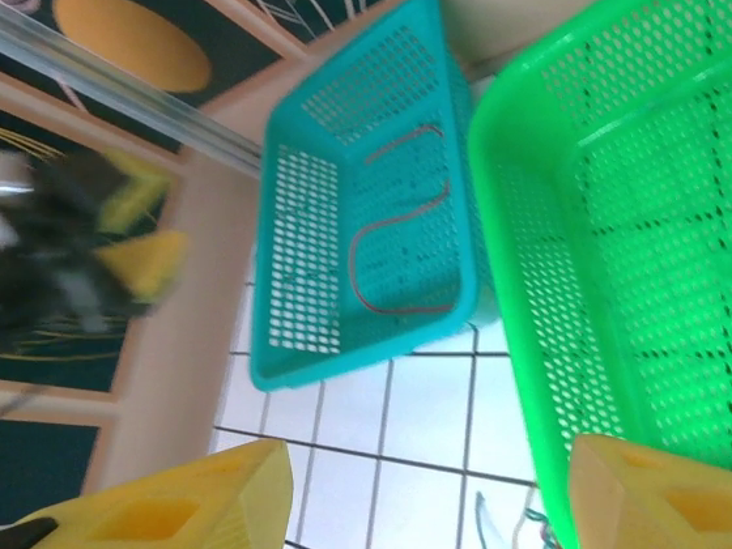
> State whether the bright green basket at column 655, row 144 appears left or right of the gripper.
right
> Along the gripper's forward direction, how far do the fingertips have left to the bright green basket? I need it in millimeters. Roughly is fine.
343
